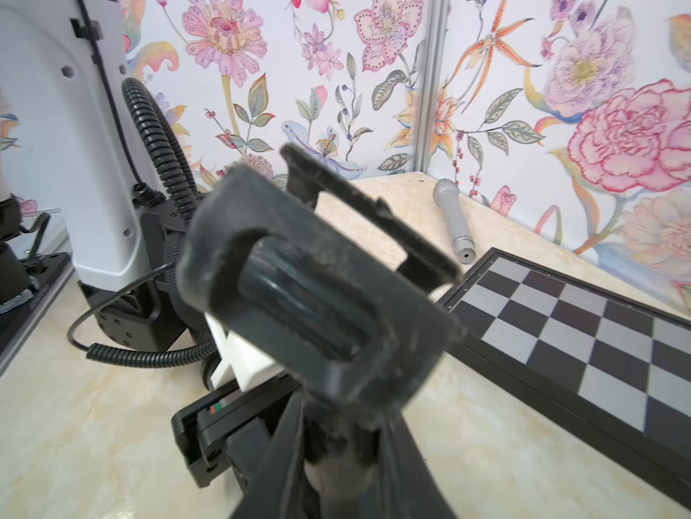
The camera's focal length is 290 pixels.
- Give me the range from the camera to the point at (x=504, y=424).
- 24.5 centimeters
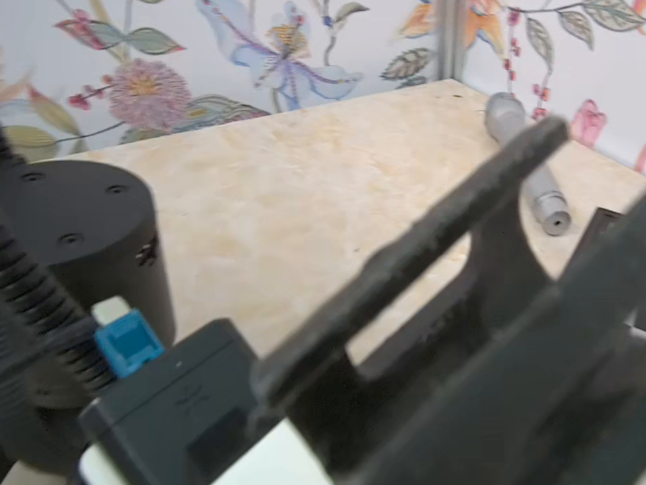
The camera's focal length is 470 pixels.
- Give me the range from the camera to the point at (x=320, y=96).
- 71.1 centimeters
